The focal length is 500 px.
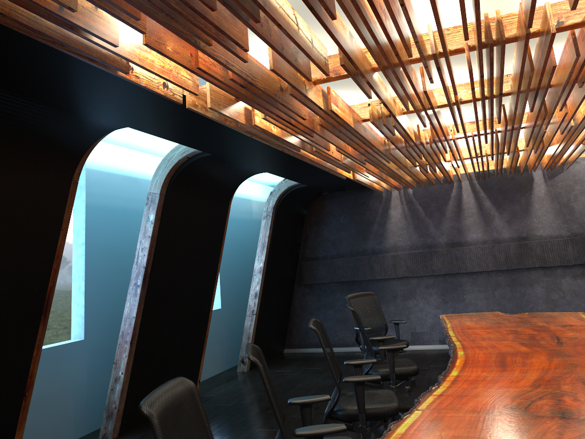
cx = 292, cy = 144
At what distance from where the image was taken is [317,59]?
10.3 feet

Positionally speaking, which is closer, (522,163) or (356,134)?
(356,134)

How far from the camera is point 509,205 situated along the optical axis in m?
9.03

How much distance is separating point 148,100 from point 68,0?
1664 mm

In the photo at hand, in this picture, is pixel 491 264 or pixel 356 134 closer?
pixel 356 134

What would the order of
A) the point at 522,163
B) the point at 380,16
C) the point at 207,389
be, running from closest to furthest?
1. the point at 380,16
2. the point at 207,389
3. the point at 522,163

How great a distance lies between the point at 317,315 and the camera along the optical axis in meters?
9.93

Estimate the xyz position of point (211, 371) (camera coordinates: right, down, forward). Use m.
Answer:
(-1.36, 3.81, 8.40)

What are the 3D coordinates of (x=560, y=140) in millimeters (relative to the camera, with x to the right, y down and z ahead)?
(3427, -51, 6415)

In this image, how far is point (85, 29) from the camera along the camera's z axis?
2.45 metres

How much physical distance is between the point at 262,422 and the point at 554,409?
3841 mm

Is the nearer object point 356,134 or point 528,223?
point 356,134

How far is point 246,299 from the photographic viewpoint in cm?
996

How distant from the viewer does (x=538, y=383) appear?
327cm

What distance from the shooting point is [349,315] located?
31.9ft

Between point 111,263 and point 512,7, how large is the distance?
18.4 feet

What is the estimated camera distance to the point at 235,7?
7.90 feet

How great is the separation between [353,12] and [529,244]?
7640 millimetres

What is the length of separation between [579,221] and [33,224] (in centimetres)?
834

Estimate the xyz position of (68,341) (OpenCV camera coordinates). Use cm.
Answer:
(-265, 233, 592)

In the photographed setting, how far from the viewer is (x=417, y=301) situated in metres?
9.30

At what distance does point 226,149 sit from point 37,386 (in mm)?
3203

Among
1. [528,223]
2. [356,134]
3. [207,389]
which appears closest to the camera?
[356,134]
